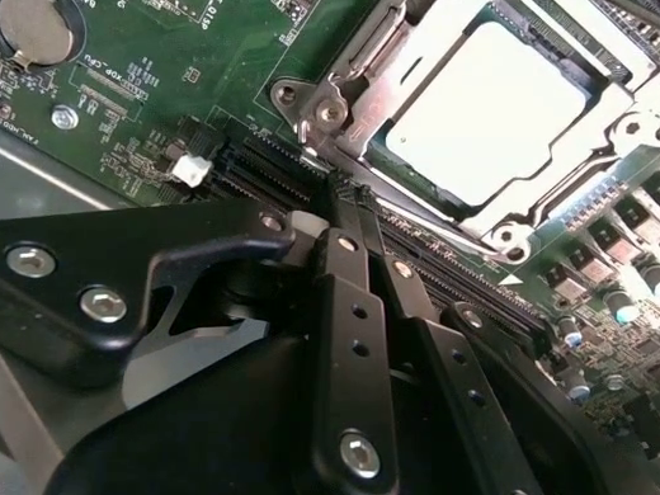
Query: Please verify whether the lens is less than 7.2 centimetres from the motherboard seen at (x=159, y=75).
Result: No.
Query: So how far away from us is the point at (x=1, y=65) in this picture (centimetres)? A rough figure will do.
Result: Approx. 14 centimetres.
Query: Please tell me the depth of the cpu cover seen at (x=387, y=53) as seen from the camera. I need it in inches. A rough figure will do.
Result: Approx. 5 inches.
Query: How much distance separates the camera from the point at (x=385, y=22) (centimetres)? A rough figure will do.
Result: Approx. 13 centimetres.
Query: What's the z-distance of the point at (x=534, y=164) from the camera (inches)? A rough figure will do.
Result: Approx. 6 inches.
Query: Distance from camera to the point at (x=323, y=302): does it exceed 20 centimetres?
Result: No.
